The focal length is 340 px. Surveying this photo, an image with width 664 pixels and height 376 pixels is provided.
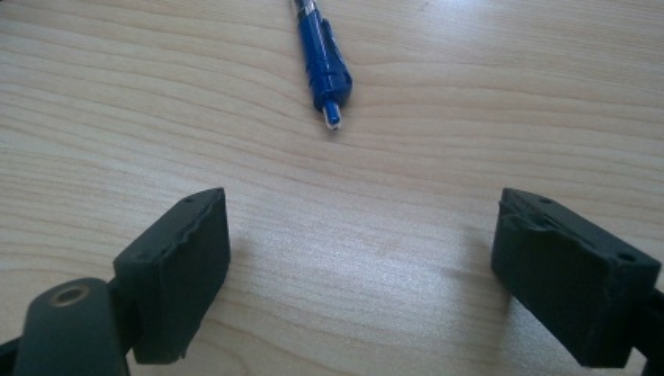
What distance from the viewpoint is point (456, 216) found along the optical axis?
0.110 m

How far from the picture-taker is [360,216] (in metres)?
0.110

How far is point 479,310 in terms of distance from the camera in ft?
0.317

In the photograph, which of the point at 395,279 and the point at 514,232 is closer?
the point at 514,232

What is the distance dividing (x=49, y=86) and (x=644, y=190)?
0.226 meters

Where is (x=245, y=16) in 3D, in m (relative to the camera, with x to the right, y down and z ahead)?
(-0.040, -0.080, 0.159)

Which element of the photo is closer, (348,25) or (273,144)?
(273,144)

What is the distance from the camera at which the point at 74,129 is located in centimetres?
12.7

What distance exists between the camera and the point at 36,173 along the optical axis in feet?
0.387

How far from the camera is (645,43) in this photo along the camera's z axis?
14.9 centimetres

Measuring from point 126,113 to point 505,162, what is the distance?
0.142 m

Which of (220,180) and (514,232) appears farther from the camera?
(220,180)

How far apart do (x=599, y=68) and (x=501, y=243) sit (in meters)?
0.111

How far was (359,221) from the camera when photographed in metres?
0.109

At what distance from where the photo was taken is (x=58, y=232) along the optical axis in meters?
0.107

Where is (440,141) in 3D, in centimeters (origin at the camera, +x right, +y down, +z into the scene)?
(4.0, -1.7, 12.4)

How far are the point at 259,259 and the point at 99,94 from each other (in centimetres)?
9.8
